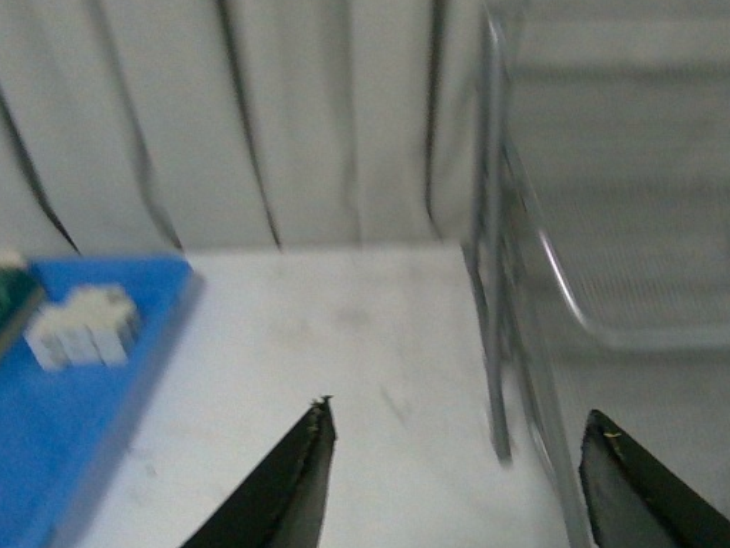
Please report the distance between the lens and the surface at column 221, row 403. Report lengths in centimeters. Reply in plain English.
The estimated depth of the surface at column 221, row 403 from the camera is 45.7 centimeters.
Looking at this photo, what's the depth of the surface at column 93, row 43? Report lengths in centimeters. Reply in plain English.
The surface at column 93, row 43 lies at roughly 49.1 centimeters from the camera.
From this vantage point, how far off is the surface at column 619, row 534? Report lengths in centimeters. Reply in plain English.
The range from the camera to the surface at column 619, row 534 is 8.2 centimeters.
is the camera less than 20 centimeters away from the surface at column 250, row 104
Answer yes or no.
no
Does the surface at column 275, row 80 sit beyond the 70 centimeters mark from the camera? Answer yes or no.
no
